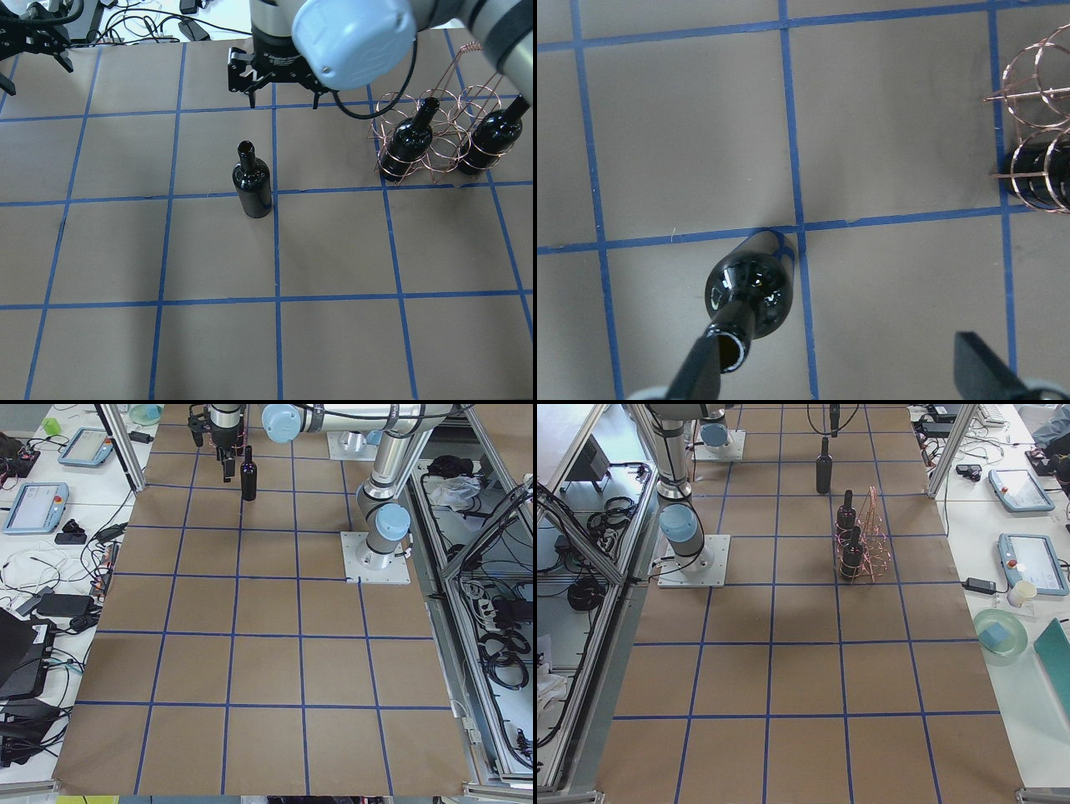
(1) aim check on the wine at pixel (746, 301), tolerance 4 cm
Return a boolean.
Solution: False
(2) Give me the depth of the wine at pixel (746, 301). Round it. Reply in plain English.
Solution: The camera is 27 cm from the wine at pixel (746, 301).
